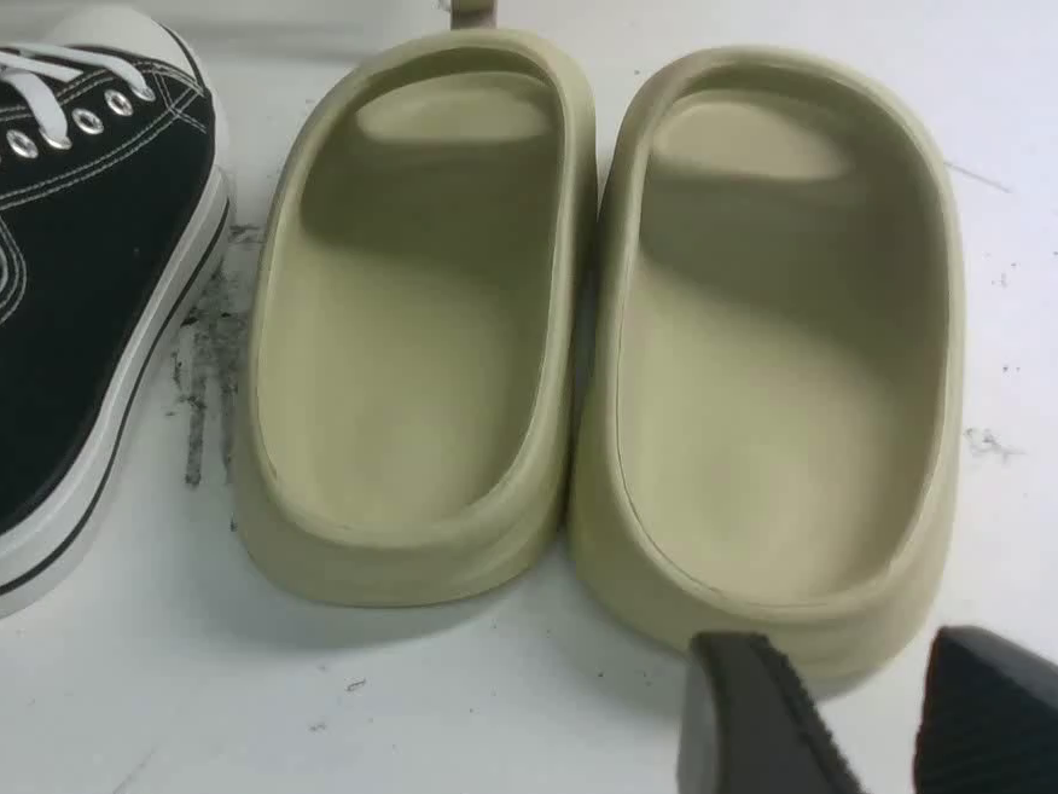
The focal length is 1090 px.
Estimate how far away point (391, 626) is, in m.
0.271
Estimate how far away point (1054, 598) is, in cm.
26.9
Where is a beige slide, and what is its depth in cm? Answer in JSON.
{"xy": [768, 364], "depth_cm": 30.5}
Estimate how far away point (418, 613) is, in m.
0.274
